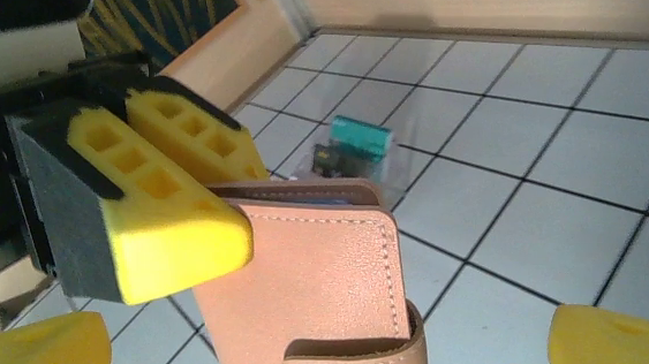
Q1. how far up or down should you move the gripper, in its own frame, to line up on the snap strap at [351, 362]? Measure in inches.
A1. down 1.1 inches

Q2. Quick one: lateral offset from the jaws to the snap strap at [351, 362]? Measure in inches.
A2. right 0.3 inches

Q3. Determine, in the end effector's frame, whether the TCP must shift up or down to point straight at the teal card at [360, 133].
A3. down

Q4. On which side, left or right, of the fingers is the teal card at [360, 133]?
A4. right

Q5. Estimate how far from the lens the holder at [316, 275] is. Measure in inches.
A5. ~4.9 inches

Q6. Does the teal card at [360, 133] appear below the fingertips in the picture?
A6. no

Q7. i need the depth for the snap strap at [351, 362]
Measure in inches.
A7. ~4.8 inches

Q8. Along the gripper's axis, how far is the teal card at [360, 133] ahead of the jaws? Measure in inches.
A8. ~14.6 inches

